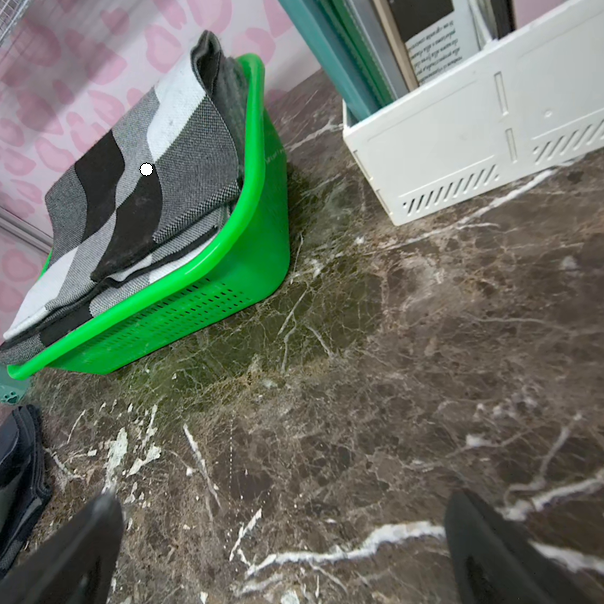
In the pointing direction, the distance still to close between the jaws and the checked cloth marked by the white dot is twenty-nine centimetres.
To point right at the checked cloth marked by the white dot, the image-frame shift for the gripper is up.
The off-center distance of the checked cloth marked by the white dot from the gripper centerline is twelve centimetres to the left.
